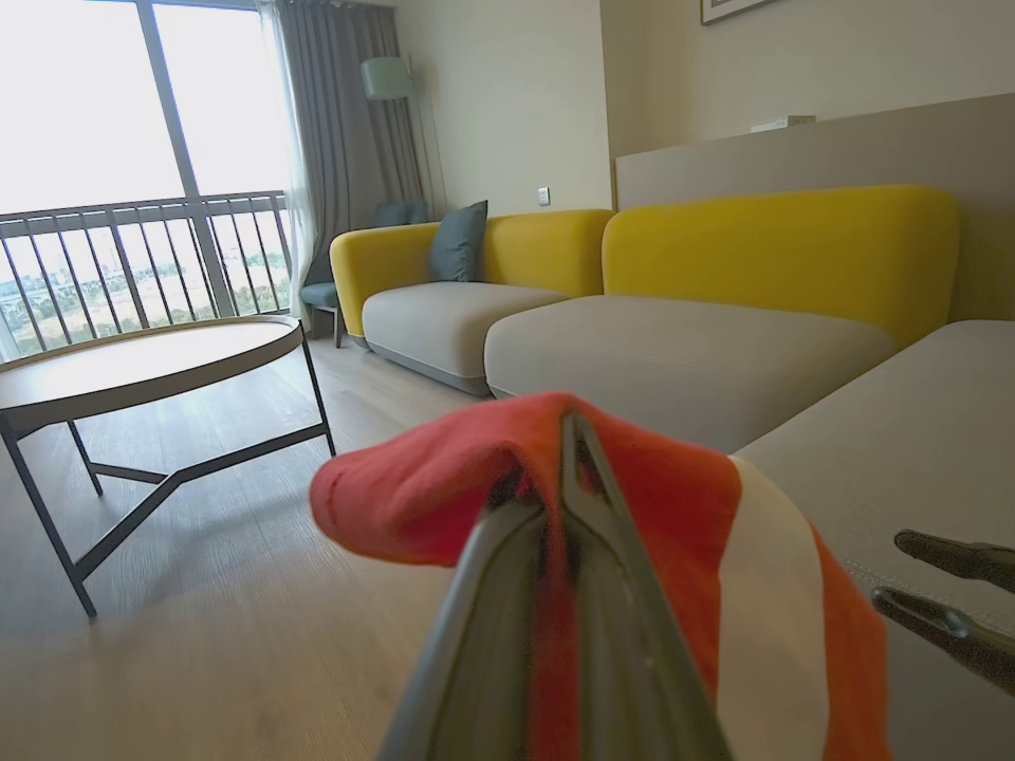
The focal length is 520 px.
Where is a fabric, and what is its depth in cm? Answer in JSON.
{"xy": [844, 252], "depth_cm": 134.8}
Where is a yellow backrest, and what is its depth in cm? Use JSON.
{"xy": [543, 246], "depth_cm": 226.6}
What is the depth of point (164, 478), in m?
1.316
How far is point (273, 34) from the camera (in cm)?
288.7
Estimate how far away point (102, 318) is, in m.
2.760
